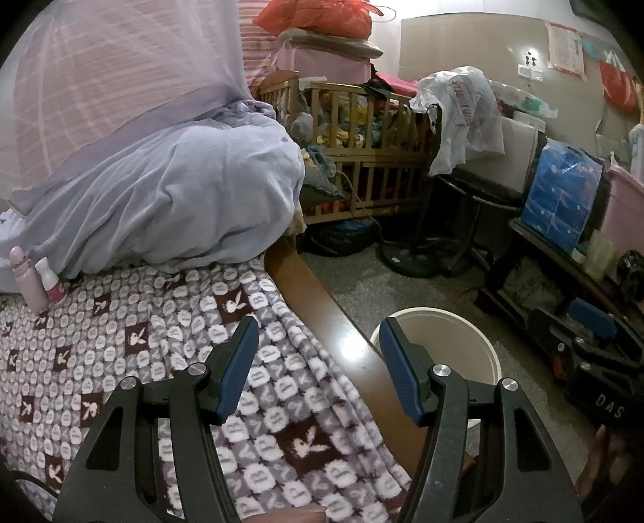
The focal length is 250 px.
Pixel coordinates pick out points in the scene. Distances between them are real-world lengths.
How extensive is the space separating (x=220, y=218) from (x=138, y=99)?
0.40 m

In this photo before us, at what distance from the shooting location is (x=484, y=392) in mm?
66

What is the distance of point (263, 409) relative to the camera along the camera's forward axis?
22.0cm

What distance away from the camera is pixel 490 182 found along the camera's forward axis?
88.5 cm

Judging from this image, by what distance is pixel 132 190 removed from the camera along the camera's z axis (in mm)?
306

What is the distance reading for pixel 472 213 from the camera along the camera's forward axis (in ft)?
3.68

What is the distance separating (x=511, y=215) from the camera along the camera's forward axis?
2.767 feet

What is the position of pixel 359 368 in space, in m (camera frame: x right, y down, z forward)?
(0.048, 0.124, 0.272)

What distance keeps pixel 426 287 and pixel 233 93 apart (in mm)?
1084

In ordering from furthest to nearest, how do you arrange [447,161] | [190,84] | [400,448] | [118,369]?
[447,161] > [190,84] > [118,369] > [400,448]

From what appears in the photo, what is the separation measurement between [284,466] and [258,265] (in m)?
0.31

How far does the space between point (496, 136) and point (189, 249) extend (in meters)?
1.15

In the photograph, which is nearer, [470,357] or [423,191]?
[470,357]

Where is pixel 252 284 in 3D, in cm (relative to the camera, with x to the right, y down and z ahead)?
(-9.8, 3.3, 36.1)

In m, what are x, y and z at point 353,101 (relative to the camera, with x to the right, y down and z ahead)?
(0.142, -0.657, 0.854)

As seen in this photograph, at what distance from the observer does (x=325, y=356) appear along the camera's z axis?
0.26 metres

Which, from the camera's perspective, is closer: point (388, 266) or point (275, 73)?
point (275, 73)

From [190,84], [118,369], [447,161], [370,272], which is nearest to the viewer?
[118,369]

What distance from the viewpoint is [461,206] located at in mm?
1196

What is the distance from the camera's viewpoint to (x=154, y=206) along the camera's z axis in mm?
307

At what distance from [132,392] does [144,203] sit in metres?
0.35

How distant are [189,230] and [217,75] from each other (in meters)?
0.41
